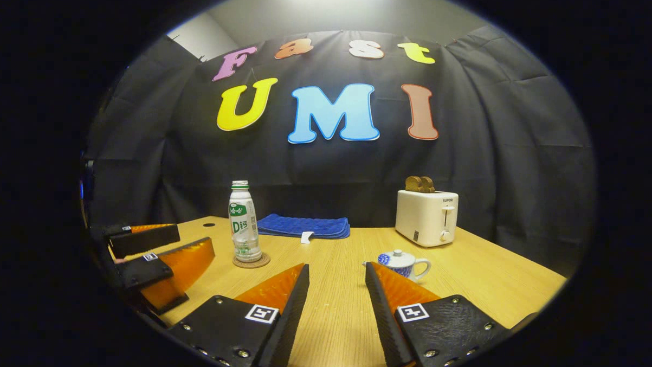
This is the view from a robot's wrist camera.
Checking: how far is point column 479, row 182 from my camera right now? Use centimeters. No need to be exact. 48
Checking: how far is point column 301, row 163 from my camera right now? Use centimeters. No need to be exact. 67
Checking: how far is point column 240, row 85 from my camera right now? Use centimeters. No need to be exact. 72
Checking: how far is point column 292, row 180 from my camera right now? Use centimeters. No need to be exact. 68
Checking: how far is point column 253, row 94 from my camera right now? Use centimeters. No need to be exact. 71
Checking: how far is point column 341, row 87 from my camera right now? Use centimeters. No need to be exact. 67
